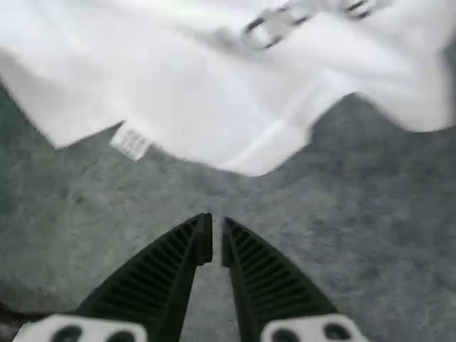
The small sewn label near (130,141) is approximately 1.9 centimeters in width.
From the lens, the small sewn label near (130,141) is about 18.2 centimeters away.
